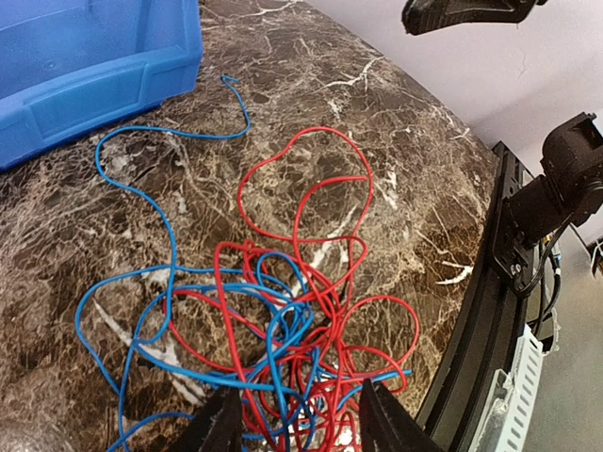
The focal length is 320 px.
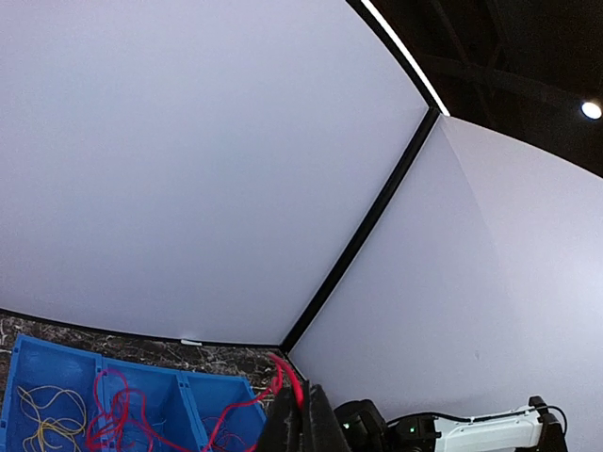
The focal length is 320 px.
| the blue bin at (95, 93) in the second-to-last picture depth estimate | 146 mm |
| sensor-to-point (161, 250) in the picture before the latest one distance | 165 mm |
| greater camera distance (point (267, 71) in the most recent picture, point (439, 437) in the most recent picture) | point (267, 71) in the most recent picture |
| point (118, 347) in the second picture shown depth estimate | 629 mm |
